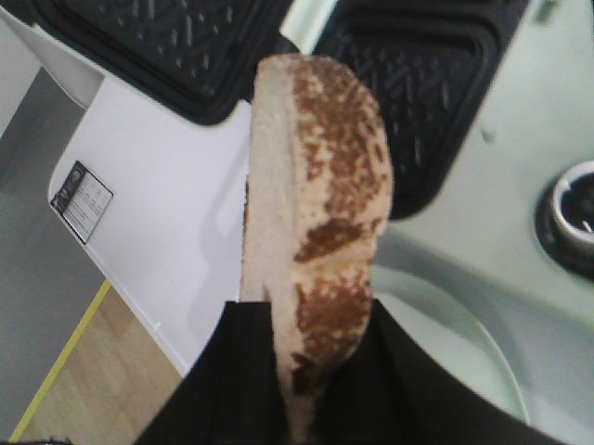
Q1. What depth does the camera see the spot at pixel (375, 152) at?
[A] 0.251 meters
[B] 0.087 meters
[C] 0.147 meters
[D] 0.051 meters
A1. B

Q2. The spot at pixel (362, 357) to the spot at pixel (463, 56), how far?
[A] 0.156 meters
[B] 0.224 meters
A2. B

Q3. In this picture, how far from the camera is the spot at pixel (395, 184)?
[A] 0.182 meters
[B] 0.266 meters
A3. B

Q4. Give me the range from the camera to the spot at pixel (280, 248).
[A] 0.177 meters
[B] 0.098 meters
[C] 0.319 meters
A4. B

